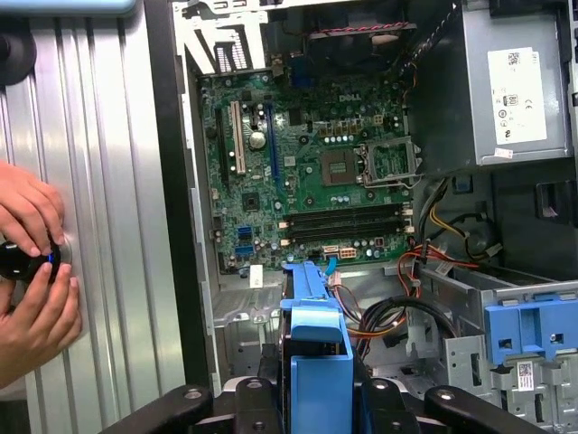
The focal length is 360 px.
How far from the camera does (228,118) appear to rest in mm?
433

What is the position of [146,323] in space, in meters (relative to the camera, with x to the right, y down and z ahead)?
(-0.185, 0.131, 0.461)

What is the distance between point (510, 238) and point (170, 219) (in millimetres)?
381

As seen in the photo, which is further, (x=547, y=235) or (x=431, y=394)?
(x=547, y=235)

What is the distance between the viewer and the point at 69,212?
0.46 m

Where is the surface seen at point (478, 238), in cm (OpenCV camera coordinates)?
(23.8, 2.1, 44.7)

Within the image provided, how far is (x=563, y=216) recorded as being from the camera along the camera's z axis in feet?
0.98

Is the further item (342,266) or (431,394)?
(342,266)

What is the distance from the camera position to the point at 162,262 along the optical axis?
459 millimetres

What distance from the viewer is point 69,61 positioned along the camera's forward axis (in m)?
0.45

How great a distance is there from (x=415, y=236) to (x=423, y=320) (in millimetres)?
101

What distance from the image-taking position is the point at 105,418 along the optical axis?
464mm

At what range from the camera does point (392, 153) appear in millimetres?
436

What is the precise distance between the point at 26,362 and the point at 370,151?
482 mm

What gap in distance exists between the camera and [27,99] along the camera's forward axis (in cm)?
45.1

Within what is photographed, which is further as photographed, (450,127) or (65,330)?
(65,330)

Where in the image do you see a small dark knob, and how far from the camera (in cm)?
(23,259), 40.8 cm

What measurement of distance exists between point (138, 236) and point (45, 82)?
0.751ft
